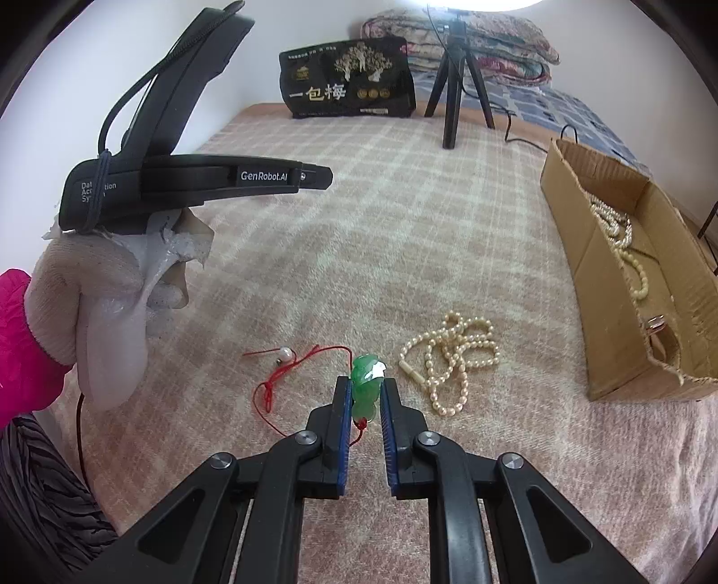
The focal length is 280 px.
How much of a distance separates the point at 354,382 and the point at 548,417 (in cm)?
11.9

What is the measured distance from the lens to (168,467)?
0.134m

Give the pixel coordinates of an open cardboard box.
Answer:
(629, 277)

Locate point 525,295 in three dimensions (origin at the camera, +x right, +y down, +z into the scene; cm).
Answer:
(11.6, -1.2, 17.1)

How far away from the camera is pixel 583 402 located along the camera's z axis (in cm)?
12.8

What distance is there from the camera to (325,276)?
0.199 m

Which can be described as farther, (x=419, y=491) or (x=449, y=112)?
(x=449, y=112)

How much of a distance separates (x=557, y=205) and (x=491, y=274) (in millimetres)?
118

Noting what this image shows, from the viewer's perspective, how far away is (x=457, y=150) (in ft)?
0.957

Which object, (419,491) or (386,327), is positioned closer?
(419,491)

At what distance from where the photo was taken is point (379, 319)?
0.176 meters

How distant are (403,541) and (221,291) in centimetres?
21.6

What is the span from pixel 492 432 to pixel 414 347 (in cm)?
6.9

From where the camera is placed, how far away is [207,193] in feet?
0.303

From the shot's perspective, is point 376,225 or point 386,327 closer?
point 386,327

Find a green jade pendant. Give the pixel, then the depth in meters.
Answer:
(366,382), 0.110 meters

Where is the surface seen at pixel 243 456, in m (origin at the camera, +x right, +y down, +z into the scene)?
(-0.070, 0.086, 0.138)

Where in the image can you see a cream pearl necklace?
(449, 355)

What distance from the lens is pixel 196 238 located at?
0.392 feet

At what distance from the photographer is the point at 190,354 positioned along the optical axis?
0.585 ft
